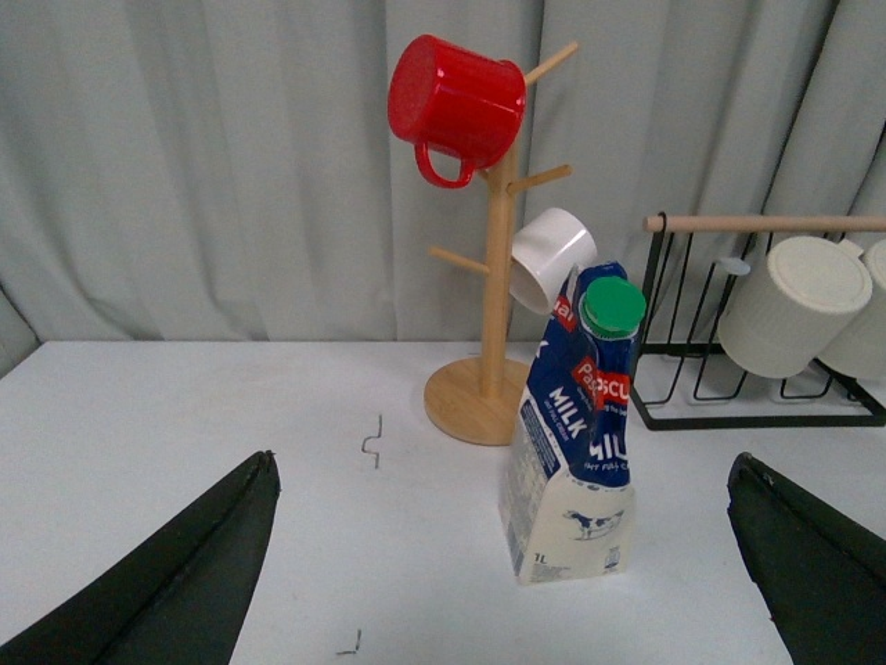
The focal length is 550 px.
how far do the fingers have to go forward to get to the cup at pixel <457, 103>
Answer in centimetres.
29.5 cm
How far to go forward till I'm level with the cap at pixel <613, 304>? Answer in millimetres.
168 mm
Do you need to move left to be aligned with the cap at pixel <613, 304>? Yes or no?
no
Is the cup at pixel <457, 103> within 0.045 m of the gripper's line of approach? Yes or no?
yes
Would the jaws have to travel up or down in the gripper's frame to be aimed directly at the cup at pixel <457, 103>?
up
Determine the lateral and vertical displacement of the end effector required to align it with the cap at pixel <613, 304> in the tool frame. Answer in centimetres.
7.6 cm to the right, 5.2 cm down
